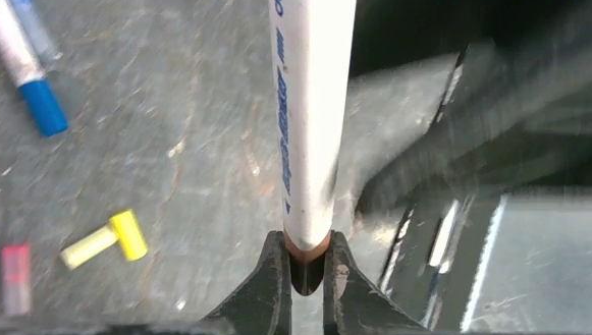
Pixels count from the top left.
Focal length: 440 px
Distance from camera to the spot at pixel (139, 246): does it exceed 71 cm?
No
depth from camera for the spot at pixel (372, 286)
9.6 cm
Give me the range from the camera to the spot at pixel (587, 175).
10.6 cm
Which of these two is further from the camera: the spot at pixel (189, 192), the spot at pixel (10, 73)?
The spot at pixel (189, 192)
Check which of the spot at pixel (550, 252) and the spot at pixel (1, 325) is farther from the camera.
The spot at pixel (550, 252)
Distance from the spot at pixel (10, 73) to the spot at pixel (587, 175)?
29.3 cm
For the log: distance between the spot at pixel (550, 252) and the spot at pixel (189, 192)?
44.6 cm
